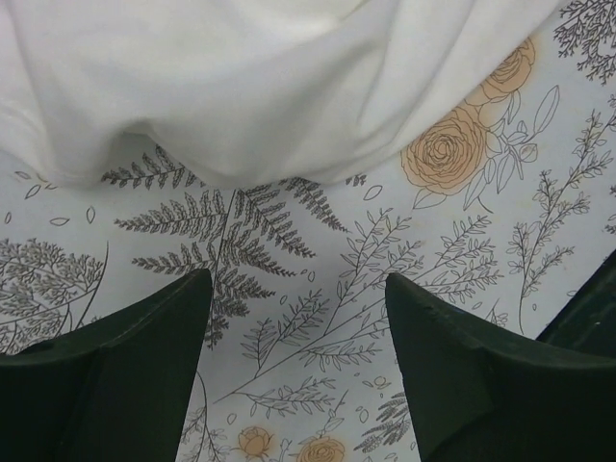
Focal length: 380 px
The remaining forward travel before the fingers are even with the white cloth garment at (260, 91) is 3 centimeters.
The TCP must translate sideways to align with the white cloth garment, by 1 centimeter to the left.
